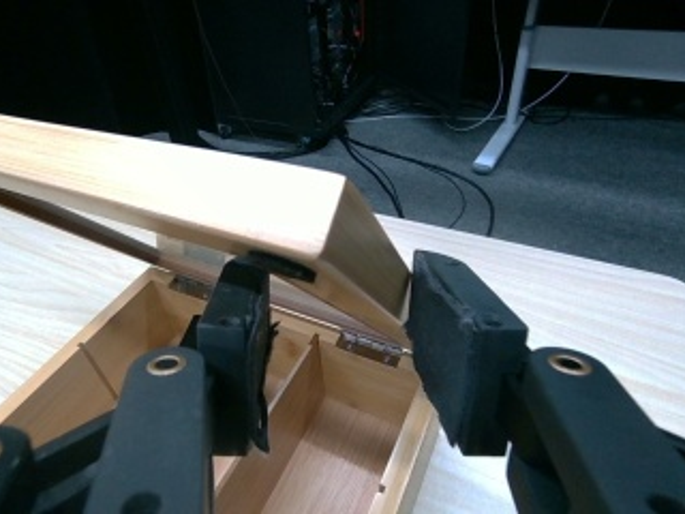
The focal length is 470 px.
Looking through the camera, the lid at (116, 178) is about 0.083 metres away.
The distance between the lens and the point at (619, 172) is 1.669 metres.
The segment joining the point at (416, 405) and the lid at (116, 178) has a length of 0.200 metres.
Looking at the point at (251, 285) and the point at (630, 219), the one further back is the point at (630, 219).
The z-distance from the camera to the point at (153, 403) is 0.058 metres.
